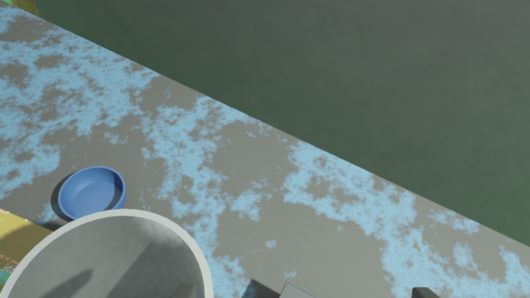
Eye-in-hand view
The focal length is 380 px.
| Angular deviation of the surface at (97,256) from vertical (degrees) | 1 degree |
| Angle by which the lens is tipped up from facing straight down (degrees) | 38 degrees |
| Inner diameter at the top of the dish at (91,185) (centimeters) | 5.4 cm |
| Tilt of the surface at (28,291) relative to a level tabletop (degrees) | 90 degrees |
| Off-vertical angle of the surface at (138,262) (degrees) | 1 degree |
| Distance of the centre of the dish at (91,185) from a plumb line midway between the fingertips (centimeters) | 20.6 cm |
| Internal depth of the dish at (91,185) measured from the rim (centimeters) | 1.7 cm |
